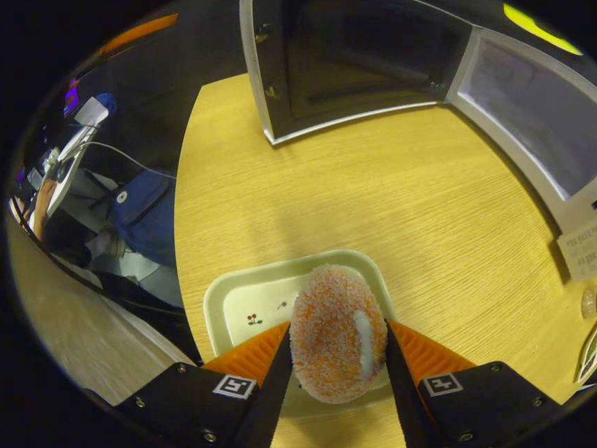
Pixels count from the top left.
[request] How far does the camera sit from the surface at (x=448, y=297)? Roughly is fine.
[reply] 0.15 m.
[request] How much more distant than the surface at (x=225, y=347) is the surface at (x=400, y=80)? Roughly is fine.
[reply] 0.08 m.
[request] I'm checking: the surface at (x=267, y=146) further than 0.3 m from the camera? (Y/N)
[reply] N.
[request] Range to the surface at (x=309, y=125)? Roughly is fine.
[reply] 0.24 m.
[request] Figure out whether the surface at (x=467, y=333) or the surface at (x=178, y=247) is nearer the camera.
[reply] The surface at (x=467, y=333).
